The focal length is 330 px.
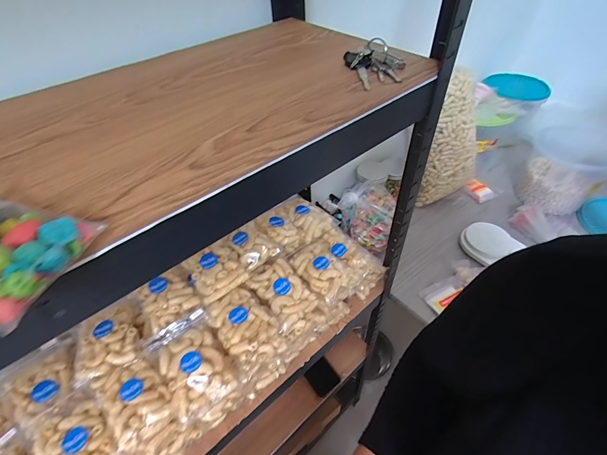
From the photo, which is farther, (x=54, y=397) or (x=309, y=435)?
(x=309, y=435)

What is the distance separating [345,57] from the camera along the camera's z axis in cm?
38.6

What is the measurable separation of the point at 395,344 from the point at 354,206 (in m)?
0.674

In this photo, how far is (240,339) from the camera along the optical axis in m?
0.482

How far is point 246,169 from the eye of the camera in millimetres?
258

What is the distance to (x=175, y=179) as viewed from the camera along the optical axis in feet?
0.822

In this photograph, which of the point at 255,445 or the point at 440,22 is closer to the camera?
the point at 440,22

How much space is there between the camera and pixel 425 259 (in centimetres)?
87.9

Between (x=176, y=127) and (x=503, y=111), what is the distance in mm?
1105

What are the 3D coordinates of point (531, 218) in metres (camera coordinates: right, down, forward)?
(0.650, -0.026, 0.927)

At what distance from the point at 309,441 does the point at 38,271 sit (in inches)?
43.75

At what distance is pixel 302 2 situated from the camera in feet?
1.637

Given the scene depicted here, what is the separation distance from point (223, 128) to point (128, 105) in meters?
0.119

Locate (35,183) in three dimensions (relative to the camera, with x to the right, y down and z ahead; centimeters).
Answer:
(-20.7, -3.4, 25.1)

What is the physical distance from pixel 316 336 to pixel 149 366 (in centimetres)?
28.3

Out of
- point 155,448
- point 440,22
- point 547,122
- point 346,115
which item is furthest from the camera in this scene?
point 547,122

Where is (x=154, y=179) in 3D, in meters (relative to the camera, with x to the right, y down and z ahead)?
(-0.115, -0.037, 0.252)

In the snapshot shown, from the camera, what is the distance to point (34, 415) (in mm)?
441

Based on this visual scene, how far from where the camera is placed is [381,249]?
83.8 centimetres

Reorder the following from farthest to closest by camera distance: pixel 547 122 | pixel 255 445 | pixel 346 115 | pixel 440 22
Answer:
pixel 547 122
pixel 255 445
pixel 440 22
pixel 346 115

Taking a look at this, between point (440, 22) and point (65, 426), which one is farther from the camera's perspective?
point (65, 426)

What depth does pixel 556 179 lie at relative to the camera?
3.167 feet

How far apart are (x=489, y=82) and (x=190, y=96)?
1241mm
